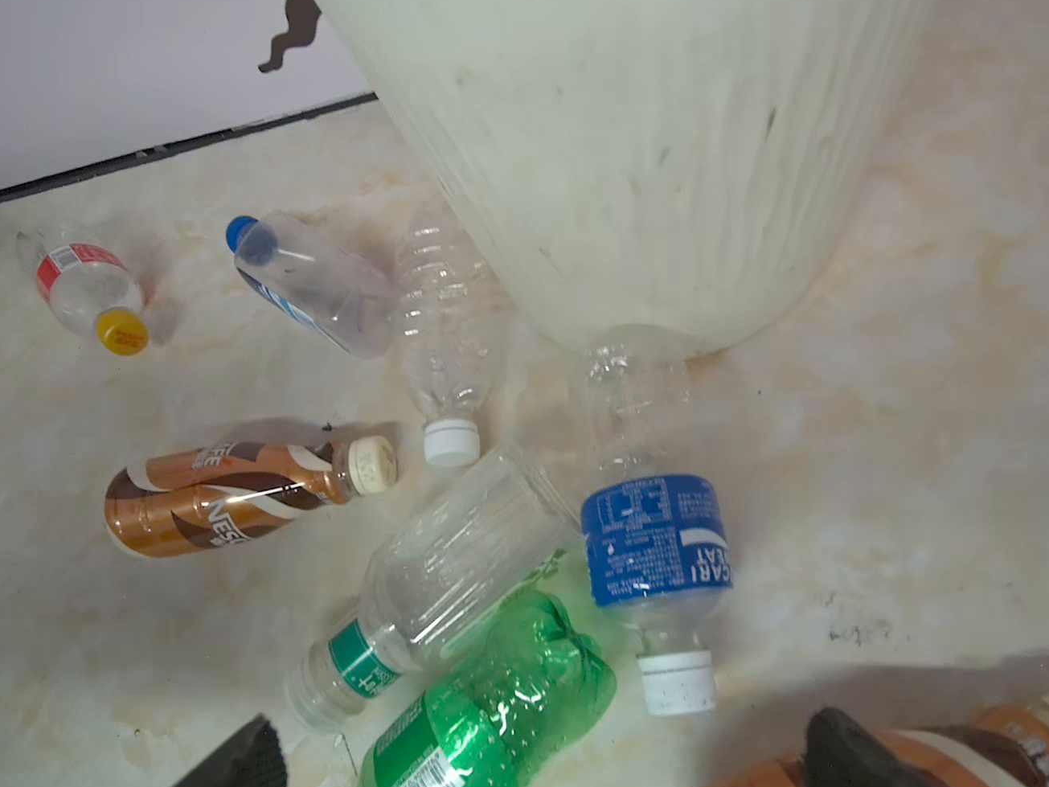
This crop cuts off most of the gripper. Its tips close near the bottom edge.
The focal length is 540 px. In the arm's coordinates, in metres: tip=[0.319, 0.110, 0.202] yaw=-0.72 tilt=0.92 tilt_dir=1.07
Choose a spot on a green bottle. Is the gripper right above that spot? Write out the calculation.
Green bottle: pixel (485, 743)
Where the gripper would land: (657, 721)
Gap right in the image ~ -0.066 m
Gap up in the image ~ -0.008 m
Image right, in the arm's axes = (cos(yaw), sin(yaw)) = (cos(-0.72), sin(-0.72)) = (0.752, -0.659)
Image up, in the arm's axes = (-sin(yaw), cos(yaw)) = (0.659, 0.752)
Move = gap right * image right + gap up * image up = -0.066 * (0.752, -0.659) + (-0.008) * (0.659, 0.752) = (-0.055, 0.037) m
Goal = tip + move = (0.319, 0.110) + (-0.055, 0.037) = (0.264, 0.147) m
Length of the move = sqrt((-0.055)**2 + 0.037**2) = 0.066 m
Lined up (within 0.02 m)? 0.066 >= 0.02, so no
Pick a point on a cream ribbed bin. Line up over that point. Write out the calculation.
Cream ribbed bin: pixel (627, 142)
Where the gripper would land: (657, 721)
Gap right in the image ~ 0.020 m (measured in the arm's xy plane; from this camera angle, the point appears left of the landing spot)
Gap up in the image ~ 0.157 m
Image right, in the arm's axes = (cos(yaw), sin(yaw)) = (cos(-0.72), sin(-0.72)) = (0.752, -0.659)
Image up, in the arm's axes = (-sin(yaw), cos(yaw)) = (0.659, 0.752)
Move = gap right * image right + gap up * image up = 0.020 * (0.752, -0.659) + 0.157 * (0.659, 0.752) = (0.119, 0.105) m
Goal = tip + move = (0.319, 0.110) + (0.119, 0.105) = (0.438, 0.215) m
Length of the move = sqrt(0.119**2 + 0.105**2) = 0.159 m
Lined up to begin with (within 0.02 m)? 0.159 >= 0.02, so no
